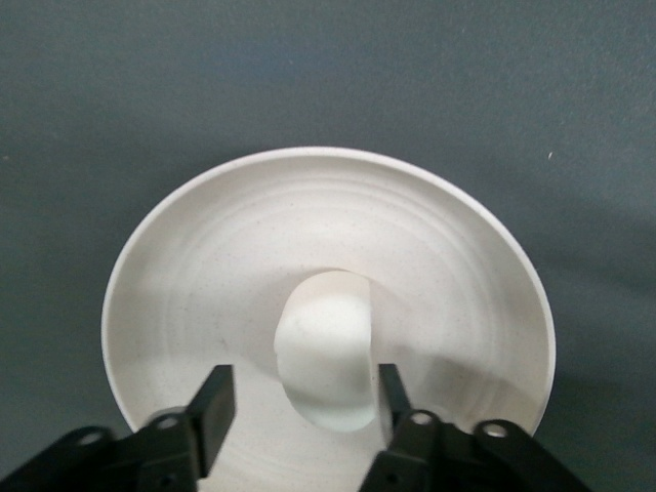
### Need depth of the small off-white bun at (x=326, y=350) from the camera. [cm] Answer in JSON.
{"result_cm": 15.5}

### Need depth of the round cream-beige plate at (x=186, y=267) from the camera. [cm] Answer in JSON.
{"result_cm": 18.1}

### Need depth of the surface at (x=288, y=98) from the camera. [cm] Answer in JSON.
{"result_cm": 16.5}

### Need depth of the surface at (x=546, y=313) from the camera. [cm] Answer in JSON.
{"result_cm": 16.1}

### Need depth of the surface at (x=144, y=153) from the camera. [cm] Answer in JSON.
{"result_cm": 17.8}

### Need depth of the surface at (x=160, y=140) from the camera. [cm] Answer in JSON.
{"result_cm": 17.5}

